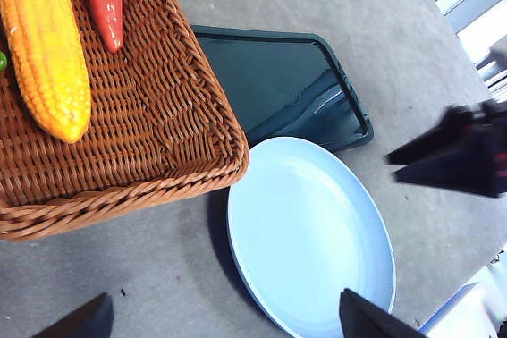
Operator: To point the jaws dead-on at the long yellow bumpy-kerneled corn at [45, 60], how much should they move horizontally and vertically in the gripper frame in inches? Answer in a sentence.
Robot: For the TCP to aim directly at the long yellow bumpy-kerneled corn at [45, 60], the required in-plane correction is 4.5 inches to the left and 2.6 inches up.
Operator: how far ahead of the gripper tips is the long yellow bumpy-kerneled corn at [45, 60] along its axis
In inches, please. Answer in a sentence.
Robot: Along the gripper's pointing direction, the long yellow bumpy-kerneled corn at [45, 60] lies ahead of the fingertips by 6.5 inches.
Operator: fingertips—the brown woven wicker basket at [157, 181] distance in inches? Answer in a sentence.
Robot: Distance from the claw tips to the brown woven wicker basket at [157, 181] is estimated at 5.7 inches.
